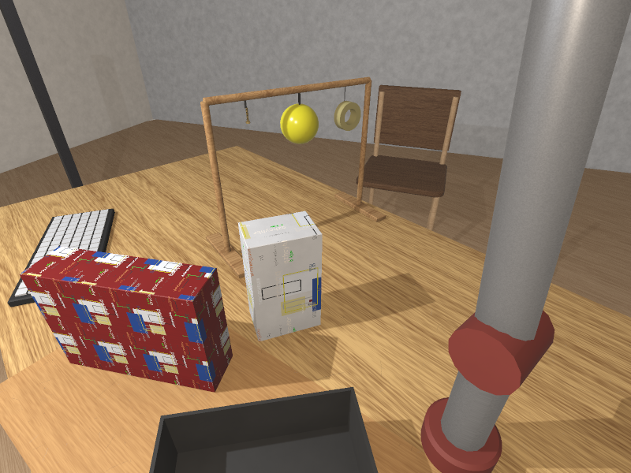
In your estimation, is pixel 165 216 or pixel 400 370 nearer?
pixel 400 370

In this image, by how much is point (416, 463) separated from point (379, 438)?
45mm

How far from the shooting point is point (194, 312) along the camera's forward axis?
38.7 centimetres

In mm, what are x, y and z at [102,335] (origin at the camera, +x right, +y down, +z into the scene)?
(-269, 125, 448)

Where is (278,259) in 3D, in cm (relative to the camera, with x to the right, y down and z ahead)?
(-5.0, 3.1, 46.9)

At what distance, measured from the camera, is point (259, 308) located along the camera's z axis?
50.2cm

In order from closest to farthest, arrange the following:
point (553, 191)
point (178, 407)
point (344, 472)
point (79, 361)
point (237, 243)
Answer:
point (553, 191), point (344, 472), point (178, 407), point (79, 361), point (237, 243)

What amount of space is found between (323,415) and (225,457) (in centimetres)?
11.7

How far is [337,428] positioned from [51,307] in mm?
380

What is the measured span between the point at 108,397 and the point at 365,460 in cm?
33.6

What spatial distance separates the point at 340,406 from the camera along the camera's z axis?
0.404 meters

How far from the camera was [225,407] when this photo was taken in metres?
0.372

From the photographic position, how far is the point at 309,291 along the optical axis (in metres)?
0.519

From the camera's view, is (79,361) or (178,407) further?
(79,361)

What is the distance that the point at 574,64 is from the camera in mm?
191

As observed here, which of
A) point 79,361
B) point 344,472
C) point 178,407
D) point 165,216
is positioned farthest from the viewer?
point 165,216

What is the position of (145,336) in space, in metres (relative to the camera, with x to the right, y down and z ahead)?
(-0.206, 0.121, 0.429)

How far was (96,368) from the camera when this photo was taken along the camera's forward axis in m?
0.496

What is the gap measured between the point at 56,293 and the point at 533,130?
502mm

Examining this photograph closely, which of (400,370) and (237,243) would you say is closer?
(400,370)

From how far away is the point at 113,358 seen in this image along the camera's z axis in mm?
471

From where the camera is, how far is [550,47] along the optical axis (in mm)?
195

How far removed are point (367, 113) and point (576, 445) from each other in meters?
0.648
